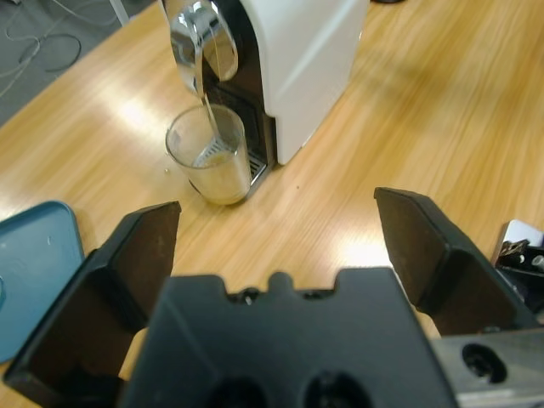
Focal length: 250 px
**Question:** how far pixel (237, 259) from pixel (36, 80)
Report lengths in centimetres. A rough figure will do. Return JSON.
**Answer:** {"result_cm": 206}

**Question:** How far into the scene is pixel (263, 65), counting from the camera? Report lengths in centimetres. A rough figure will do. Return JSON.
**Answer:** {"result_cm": 19}

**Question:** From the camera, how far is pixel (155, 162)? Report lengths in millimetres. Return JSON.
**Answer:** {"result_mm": 352}

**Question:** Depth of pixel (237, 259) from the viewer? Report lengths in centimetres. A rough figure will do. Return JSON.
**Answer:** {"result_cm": 30}

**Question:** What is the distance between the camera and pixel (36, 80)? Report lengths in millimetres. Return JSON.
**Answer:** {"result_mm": 1480}

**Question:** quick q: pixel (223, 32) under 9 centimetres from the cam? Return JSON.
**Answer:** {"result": false}

